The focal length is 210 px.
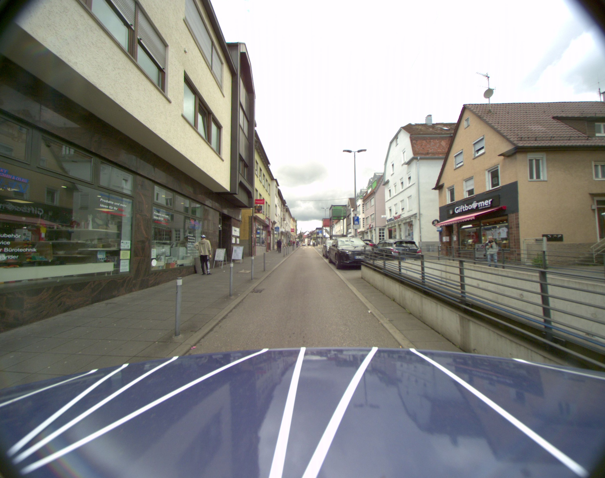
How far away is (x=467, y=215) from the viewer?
1614 cm

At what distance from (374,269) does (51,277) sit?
741 centimetres

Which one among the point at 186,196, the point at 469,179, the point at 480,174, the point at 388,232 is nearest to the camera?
the point at 186,196

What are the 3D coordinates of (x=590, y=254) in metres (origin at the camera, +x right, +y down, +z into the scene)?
(15.96, 0.72, 11.84)

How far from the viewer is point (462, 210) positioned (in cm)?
1649

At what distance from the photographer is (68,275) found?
4.38 metres

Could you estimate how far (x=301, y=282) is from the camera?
27.2 ft

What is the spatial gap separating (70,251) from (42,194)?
3757mm

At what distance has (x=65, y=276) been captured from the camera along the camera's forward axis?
14.2 feet

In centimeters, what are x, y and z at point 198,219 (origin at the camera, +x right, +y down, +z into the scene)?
(-483, -99, 976)

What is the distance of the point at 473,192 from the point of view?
16.3 m

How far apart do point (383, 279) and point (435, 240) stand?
21.1 m

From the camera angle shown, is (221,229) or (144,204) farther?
(221,229)

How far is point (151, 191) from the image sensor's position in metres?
6.72

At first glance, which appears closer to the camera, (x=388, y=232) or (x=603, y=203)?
(x=603, y=203)

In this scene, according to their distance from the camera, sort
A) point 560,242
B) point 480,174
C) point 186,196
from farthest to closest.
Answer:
point 480,174 > point 560,242 > point 186,196

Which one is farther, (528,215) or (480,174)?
(480,174)

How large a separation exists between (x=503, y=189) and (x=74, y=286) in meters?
19.9

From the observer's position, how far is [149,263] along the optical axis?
655cm

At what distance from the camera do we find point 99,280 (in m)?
5.70

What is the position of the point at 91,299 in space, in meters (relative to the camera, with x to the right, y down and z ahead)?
(-4.71, 1.28, 4.72)

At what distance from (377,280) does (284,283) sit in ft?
12.0

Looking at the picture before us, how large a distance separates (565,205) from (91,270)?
21589 millimetres
